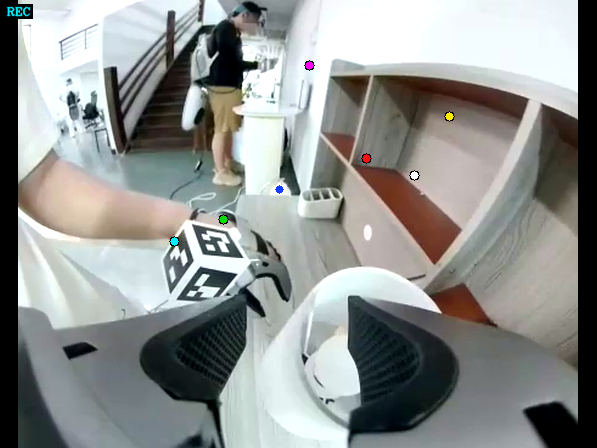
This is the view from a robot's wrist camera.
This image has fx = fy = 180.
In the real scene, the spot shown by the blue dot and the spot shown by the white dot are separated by 0.81 m, point to point.
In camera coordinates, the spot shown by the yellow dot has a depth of 0.26 m.
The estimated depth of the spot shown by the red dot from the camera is 0.42 m.
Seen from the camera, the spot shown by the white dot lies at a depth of 0.38 m.
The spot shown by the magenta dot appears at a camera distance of 1.25 m.
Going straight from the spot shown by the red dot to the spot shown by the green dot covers 0.36 m.
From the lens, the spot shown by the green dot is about 0.28 m away.
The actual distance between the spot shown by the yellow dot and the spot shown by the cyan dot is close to 0.50 m.
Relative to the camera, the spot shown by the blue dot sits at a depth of 1.08 m.
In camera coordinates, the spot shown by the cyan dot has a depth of 0.20 m.
